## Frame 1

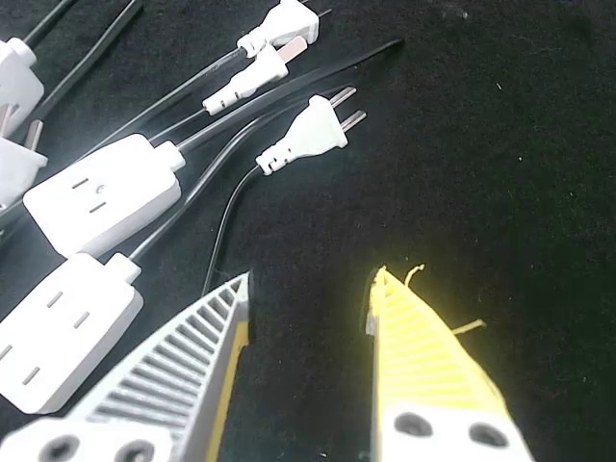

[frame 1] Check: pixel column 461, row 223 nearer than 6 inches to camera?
No
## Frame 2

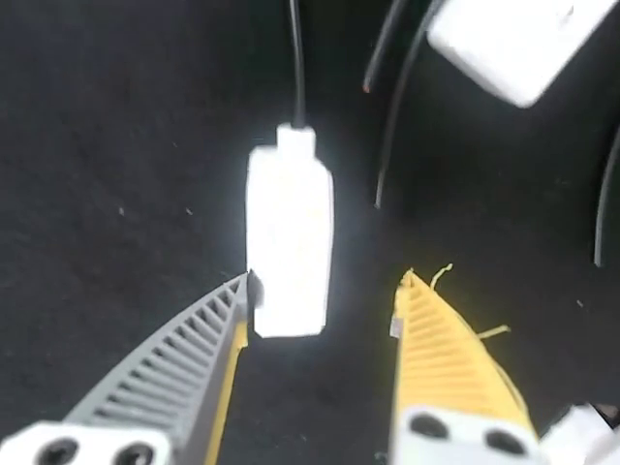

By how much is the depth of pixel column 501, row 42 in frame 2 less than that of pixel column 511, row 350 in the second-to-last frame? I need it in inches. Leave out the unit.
3.0
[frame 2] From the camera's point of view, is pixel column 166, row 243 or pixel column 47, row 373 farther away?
pixel column 47, row 373
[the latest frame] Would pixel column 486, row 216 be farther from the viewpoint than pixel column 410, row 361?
Yes
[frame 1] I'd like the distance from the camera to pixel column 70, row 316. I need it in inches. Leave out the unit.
5.9
